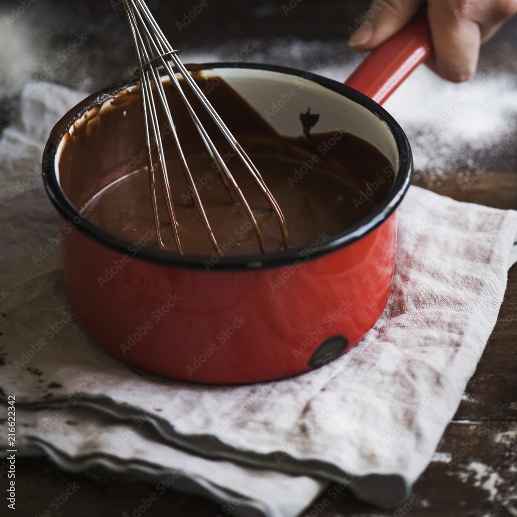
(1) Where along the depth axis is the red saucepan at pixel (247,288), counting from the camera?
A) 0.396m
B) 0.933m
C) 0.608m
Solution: A) 0.396m
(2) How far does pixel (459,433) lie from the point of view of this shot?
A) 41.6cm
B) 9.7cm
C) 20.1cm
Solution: A) 41.6cm
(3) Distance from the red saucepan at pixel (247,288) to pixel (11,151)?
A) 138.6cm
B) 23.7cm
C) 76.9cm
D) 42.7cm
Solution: B) 23.7cm
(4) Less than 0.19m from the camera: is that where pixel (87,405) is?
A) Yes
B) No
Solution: B) No
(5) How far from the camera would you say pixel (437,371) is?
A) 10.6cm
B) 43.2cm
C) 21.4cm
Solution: B) 43.2cm
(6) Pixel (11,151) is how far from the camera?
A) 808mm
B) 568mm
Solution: B) 568mm
